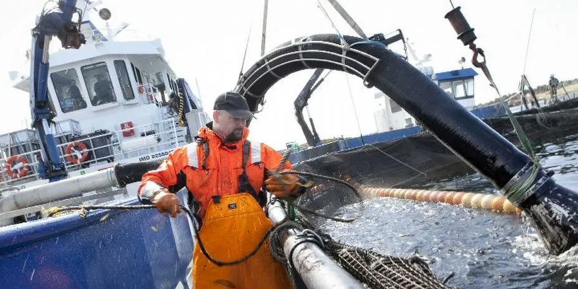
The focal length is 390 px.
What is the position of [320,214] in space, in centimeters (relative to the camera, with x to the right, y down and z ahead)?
(24, 54, 302)

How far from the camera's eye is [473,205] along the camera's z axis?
740 cm

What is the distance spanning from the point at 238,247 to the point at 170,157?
0.95m

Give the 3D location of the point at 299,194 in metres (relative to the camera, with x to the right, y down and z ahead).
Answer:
(0.08, 0.38, 2.96)

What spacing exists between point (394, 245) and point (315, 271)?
4.39 m

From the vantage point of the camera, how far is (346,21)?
19.0 ft

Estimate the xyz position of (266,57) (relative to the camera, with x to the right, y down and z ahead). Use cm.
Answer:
(-43, -168, 759)

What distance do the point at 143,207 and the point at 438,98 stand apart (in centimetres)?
389

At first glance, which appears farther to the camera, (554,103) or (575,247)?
(554,103)

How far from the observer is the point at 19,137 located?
12277 mm

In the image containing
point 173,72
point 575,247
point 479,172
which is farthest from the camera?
point 173,72

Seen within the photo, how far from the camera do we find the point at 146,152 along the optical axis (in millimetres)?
12329

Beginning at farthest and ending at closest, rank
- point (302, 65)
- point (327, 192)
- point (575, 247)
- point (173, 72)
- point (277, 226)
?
point (173, 72)
point (327, 192)
point (302, 65)
point (575, 247)
point (277, 226)

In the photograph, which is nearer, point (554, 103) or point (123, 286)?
point (123, 286)

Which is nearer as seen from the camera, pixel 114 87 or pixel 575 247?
pixel 575 247

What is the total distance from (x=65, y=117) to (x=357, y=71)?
1178 centimetres

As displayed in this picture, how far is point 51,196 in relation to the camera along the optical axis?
23.7 feet

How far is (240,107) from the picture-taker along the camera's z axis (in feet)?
10.5

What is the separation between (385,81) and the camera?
17.9 ft

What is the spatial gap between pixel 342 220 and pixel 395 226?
4590 mm

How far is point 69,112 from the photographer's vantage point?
13.7m

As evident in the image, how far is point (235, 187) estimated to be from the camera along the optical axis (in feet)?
10.2

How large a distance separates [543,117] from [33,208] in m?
19.3
